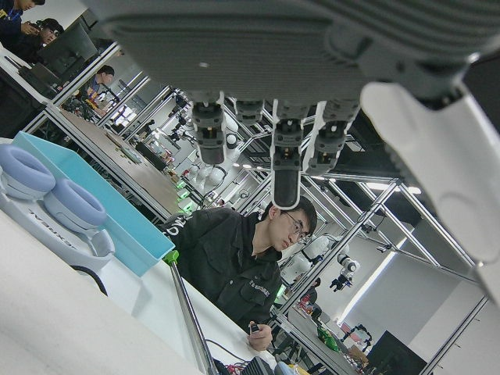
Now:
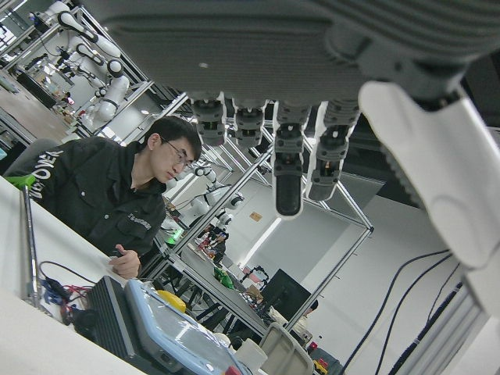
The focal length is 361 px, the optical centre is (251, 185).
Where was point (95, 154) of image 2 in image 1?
[220, 223]
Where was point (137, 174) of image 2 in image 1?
[256, 242]
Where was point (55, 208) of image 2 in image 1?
[189, 277]
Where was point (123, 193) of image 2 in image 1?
[245, 260]
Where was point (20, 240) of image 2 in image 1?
[185, 319]
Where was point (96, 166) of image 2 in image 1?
[223, 238]
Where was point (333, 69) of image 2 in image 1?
on the gripper
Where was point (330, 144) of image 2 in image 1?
moved
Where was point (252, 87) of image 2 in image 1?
on the gripper
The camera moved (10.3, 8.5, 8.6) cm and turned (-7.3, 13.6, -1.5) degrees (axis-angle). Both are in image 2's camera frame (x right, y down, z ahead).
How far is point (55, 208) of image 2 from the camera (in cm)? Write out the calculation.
Match in image 1: (189, 277)
Lens distortion: small
With the camera's turn undone = (189, 277) rotated by (7.3, -13.6, 1.5) degrees = (96, 231)
Disparity in x = 96 - 55 = 41 px
Pixels from centre = 96 - 251 = -155 px
Depth = (focal length * move right - pixels from centre * move ahead) / disparity = (361 * 10.3 - (-155) * 8.6) / 41 = (3718.3 - (-1333)) / 41 = 5051.3 / 41 = 123.2 cm
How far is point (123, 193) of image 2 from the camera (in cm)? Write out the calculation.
Match in image 1: (245, 260)
Lens distortion: small
With the camera's turn undone = (245, 260) rotated by (7.3, -13.6, 1.5) degrees = (157, 213)
Disparity in x = 157 - 123 = 34 px
Pixels from centre = 157 - 251 = -94 px
Depth = (focal length * move right - pixels from centre * move ahead) / disparity = (361 * 10.3 - (-94) * 8.6) / 34 = (3718.3 - (-808.4)) / 34 = 4526.7 / 34 = 133.1 cm
